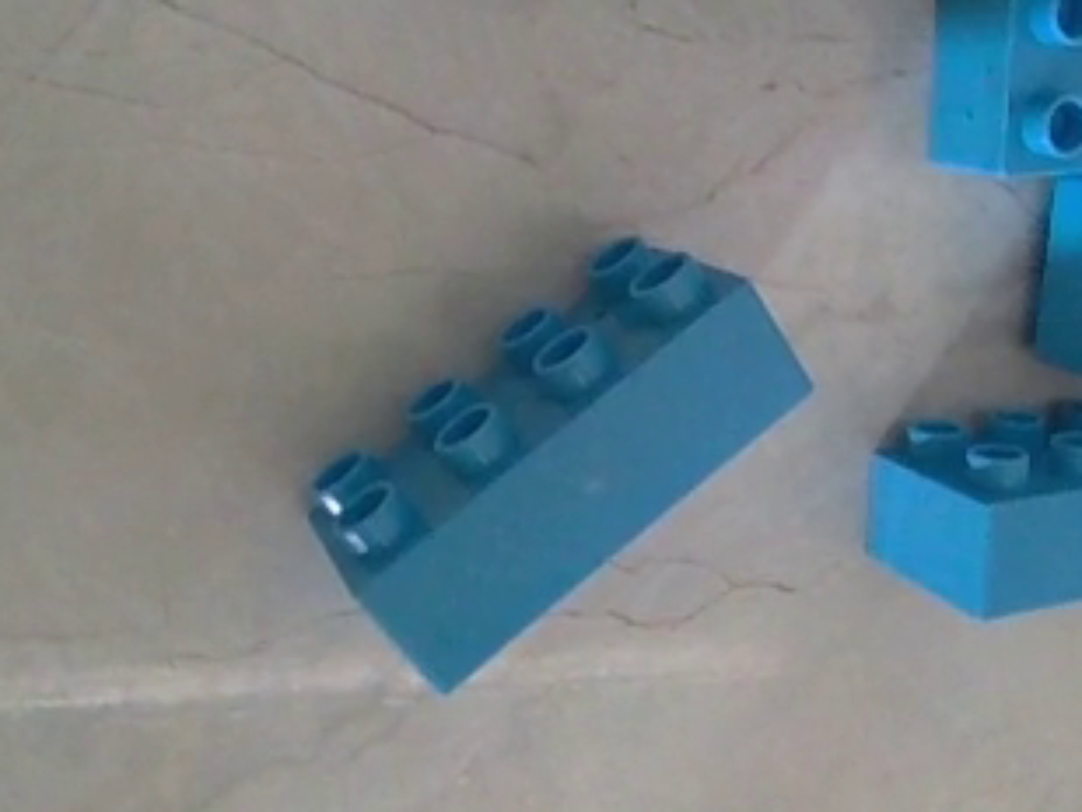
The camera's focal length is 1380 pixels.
How much length does the blue brick located at (533,467) have? Use cm. Answer: 6.2
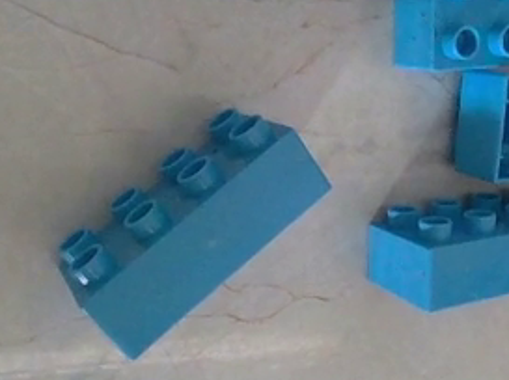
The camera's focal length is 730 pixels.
How much length does the blue lego located at (176,239) have? Use cm. Answer: 6.2
